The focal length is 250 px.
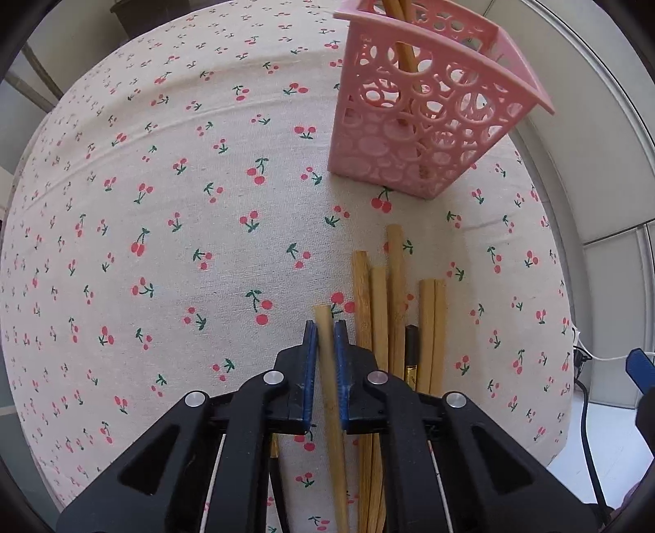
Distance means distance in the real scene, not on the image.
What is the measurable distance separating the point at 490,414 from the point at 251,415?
0.16 metres

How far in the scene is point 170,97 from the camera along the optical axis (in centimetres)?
14.1

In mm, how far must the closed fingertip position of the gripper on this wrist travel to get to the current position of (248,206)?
82

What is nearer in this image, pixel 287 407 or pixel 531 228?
pixel 287 407

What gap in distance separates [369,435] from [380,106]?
15.6 centimetres

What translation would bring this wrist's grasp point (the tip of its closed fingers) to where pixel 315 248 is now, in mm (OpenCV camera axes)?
(-6, -45, 2)

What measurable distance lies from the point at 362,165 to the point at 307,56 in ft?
0.42

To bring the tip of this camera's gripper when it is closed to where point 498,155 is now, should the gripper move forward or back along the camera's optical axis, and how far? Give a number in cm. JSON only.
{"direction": "forward", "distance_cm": 3.0}

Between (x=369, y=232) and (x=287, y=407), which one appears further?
(x=369, y=232)

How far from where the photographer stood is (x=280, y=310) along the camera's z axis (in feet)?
0.41

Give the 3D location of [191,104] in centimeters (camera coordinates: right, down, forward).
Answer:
(-10.4, -12.4, 14.2)

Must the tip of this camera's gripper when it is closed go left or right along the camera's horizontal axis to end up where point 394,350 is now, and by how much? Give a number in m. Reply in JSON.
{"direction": "right", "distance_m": 0.035}

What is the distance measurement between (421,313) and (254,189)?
0.12 metres

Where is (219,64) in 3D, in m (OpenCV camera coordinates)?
(-0.090, -0.169, 0.145)

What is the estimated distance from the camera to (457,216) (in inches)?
5.71

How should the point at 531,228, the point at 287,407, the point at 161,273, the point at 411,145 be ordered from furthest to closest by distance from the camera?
the point at 531,228 > the point at 161,273 > the point at 411,145 > the point at 287,407

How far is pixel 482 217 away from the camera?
0.15 meters

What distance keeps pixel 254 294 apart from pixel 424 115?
114mm

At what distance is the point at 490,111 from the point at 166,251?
17.1 cm

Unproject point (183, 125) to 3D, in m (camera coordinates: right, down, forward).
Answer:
(-0.103, -0.102, 0.139)

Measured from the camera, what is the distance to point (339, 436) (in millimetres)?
116

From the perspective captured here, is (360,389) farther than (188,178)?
No

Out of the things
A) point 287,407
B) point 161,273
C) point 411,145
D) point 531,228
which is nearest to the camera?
point 287,407

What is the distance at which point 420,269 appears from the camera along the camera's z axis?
137 mm

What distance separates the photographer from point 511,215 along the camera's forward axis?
0.495 ft

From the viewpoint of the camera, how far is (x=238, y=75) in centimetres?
14.8

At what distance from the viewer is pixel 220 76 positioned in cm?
14.6
